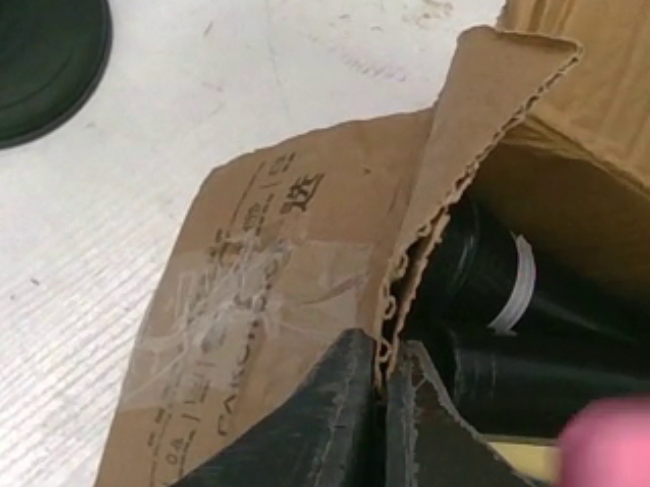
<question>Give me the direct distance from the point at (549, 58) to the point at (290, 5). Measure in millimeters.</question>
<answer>The distance of the point at (549, 58) from the point at (290, 5) is about 294mm.</answer>
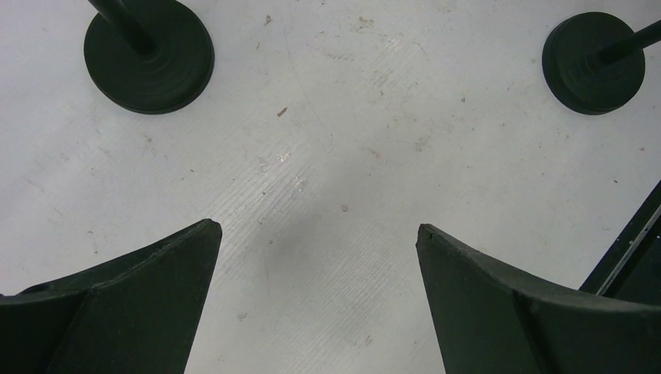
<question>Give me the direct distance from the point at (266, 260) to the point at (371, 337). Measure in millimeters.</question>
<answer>The distance of the point at (266, 260) from the point at (371, 337) is about 124mm.</answer>
